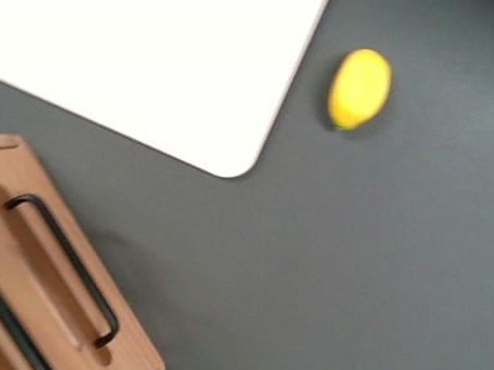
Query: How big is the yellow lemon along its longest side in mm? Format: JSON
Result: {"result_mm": 83}
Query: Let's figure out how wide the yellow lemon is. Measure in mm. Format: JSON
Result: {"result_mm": 58}
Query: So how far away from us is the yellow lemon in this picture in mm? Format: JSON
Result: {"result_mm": 502}
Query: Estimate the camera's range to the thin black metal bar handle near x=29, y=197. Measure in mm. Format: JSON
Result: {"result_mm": 462}
